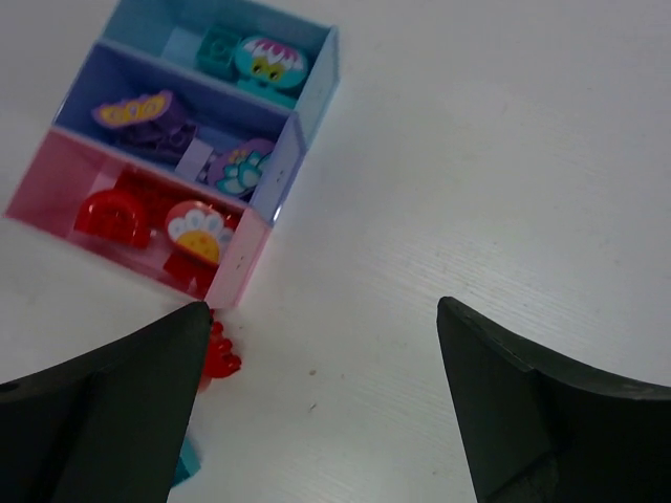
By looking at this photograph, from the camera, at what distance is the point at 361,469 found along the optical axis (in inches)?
12.87

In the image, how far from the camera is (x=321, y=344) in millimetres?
342

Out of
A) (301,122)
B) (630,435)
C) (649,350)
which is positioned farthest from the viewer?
(649,350)

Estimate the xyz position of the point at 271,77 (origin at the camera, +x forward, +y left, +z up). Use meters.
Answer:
(0.339, 0.055, 0.146)

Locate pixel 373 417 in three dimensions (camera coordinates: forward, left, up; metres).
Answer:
(0.332, -0.029, -0.131)

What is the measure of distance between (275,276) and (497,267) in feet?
0.61

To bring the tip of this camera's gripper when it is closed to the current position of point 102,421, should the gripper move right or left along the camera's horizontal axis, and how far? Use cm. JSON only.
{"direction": "left", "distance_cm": 4.2}

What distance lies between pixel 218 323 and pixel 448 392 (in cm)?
19.5

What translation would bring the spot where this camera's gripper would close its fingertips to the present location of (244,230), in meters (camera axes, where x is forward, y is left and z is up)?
(0.136, 0.059, 0.036)

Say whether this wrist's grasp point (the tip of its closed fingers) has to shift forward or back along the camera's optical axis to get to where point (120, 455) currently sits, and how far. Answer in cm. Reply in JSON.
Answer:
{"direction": "back", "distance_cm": 6.1}

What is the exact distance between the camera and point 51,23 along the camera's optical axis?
15.38 inches

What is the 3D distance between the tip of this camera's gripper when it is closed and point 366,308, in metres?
0.20

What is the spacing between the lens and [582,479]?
0.210 feet

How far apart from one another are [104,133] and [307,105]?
0.18m

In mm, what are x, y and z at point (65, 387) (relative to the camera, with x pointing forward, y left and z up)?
(75, 50, -24)

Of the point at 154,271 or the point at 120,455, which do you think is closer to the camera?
the point at 120,455

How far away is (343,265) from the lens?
350 millimetres

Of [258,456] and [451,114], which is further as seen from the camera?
[451,114]

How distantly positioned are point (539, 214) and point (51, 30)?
0.48 meters

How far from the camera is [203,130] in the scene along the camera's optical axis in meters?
0.37

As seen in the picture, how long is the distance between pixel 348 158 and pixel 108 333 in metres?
0.25

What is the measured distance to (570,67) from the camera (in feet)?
1.21

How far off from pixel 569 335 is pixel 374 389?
0.543 feet

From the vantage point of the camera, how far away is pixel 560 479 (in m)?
0.07

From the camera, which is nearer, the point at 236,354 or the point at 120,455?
the point at 120,455

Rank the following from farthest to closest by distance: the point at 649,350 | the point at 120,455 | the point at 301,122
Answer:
the point at 649,350, the point at 301,122, the point at 120,455

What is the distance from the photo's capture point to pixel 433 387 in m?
0.33
